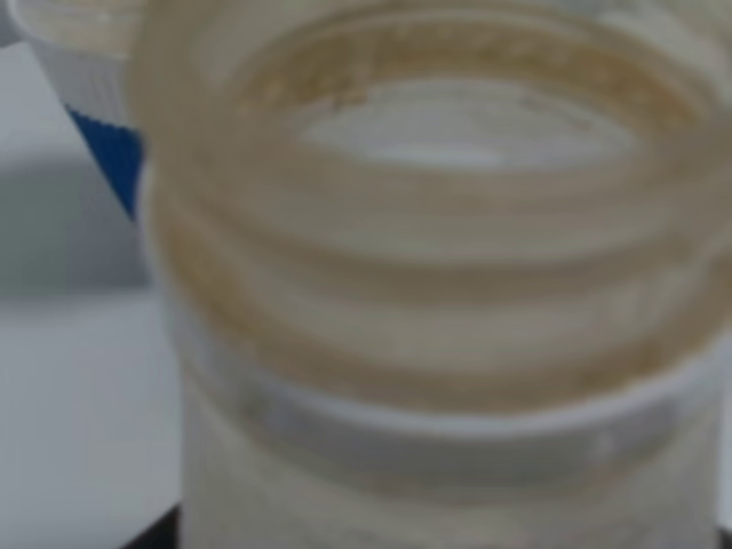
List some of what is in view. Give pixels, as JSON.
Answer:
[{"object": "white cup", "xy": [97, 137]}]

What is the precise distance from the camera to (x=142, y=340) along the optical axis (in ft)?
0.842
